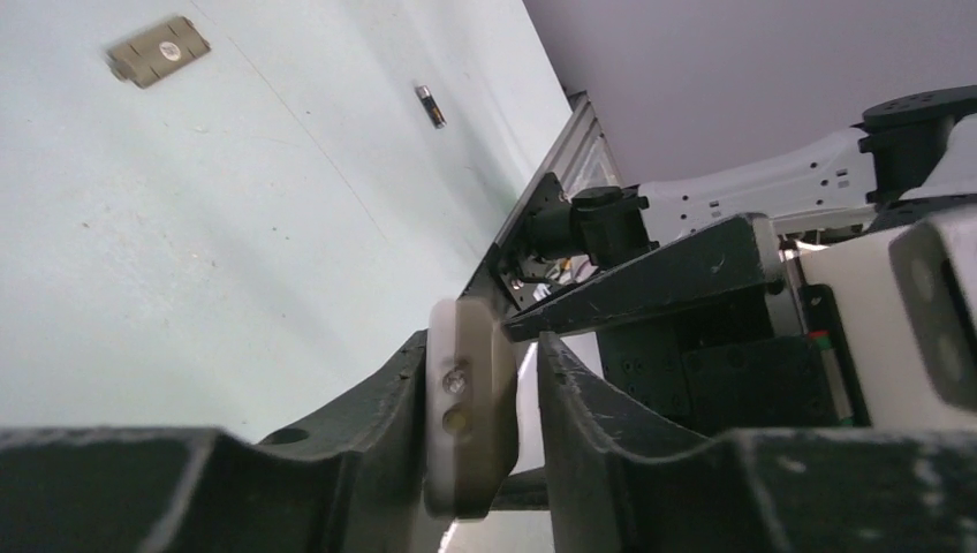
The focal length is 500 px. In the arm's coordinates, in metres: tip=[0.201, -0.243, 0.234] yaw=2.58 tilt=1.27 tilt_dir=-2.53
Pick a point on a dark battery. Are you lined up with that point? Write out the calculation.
Dark battery: pixel (422, 91)
Where the gripper would land, going straight down: (183, 360)
Offset right in the picture ~ 0.180 m
Offset up in the picture ~ 0.263 m
Picture right, in the arm's axes = (cos(yaw), sin(yaw)) = (cos(2.58), sin(2.58)) = (-0.846, 0.533)
Picture up, in the arm's axes = (-sin(yaw), cos(yaw)) = (-0.533, -0.846)
Move = offset right * picture right + offset up * picture up = 0.180 * (-0.846, 0.533) + 0.263 * (-0.533, -0.846) = (-0.292, -0.127) m
Goal = tip + move = (0.201, -0.243) + (-0.292, -0.127) = (-0.091, -0.370) m
Distance to move = sqrt((-0.292)**2 + (-0.127)**2) = 0.318 m
Lined up (within 0.02 m)? 0.318 >= 0.02, so no
